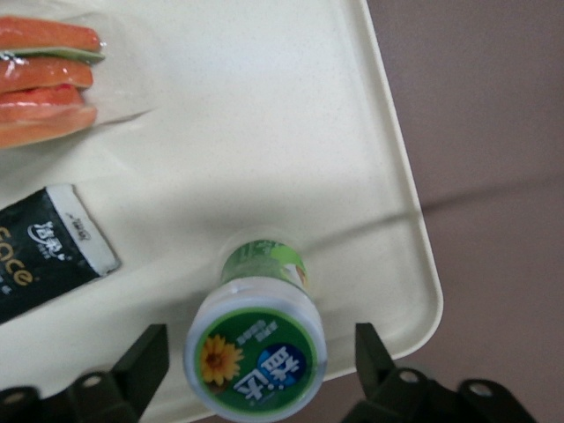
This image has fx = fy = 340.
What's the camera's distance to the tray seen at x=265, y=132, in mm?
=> 191
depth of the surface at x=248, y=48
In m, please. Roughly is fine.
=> 0.18
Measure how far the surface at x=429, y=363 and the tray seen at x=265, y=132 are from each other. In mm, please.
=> 181
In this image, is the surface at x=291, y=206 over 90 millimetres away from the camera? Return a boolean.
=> True
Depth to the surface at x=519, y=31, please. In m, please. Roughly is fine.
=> 0.18
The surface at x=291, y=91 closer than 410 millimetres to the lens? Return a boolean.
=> True
